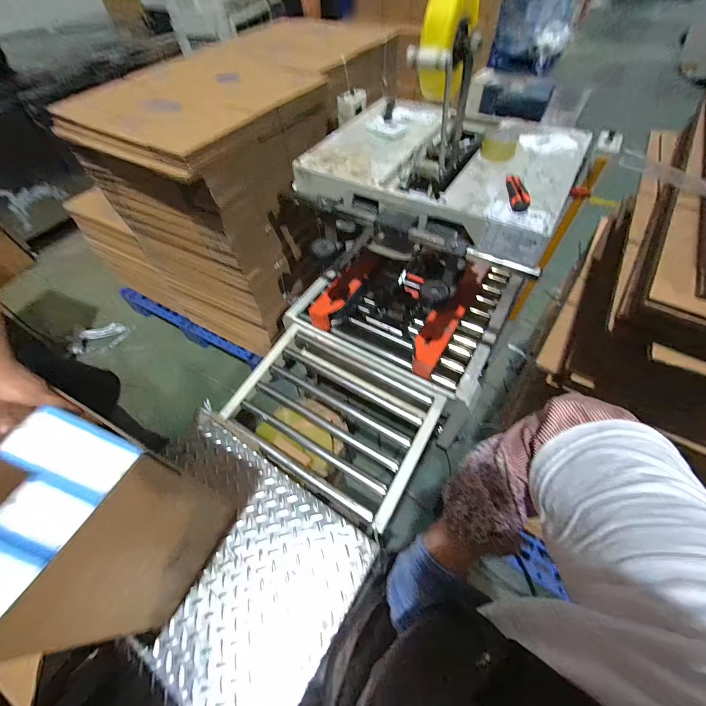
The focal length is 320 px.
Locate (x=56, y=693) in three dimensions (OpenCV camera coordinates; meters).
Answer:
(-0.875, 1.006, 0.931)

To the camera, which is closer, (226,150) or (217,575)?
(217,575)

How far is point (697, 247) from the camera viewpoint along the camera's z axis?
33.8 cm

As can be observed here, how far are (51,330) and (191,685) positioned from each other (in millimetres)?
1966

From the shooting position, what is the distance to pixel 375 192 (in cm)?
80.9

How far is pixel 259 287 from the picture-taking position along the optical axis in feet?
3.834

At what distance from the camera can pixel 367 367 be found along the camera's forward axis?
1.093m

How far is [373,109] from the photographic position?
1.061 m

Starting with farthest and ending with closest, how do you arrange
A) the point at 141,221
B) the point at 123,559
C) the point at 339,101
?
the point at 141,221 → the point at 339,101 → the point at 123,559

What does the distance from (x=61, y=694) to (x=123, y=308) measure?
1.689 metres

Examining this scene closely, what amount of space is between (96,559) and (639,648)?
0.624 metres

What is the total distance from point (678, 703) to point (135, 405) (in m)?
1.821

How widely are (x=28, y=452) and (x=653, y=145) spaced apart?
46.90 inches

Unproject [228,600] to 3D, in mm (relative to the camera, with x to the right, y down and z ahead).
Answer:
(-288, 571, 727)

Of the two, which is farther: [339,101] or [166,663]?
[339,101]

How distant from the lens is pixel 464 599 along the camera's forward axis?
312mm

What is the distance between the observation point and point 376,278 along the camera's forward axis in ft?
4.041

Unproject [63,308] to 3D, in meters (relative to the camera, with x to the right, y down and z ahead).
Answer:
(-1.734, -0.264, 1.886)

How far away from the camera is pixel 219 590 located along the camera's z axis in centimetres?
74.0

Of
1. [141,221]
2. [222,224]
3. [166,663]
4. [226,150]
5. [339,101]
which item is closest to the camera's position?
[166,663]

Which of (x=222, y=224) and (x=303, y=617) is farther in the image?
(x=222, y=224)

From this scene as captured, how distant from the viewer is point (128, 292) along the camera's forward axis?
1804mm

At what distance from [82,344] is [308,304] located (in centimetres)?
147.4
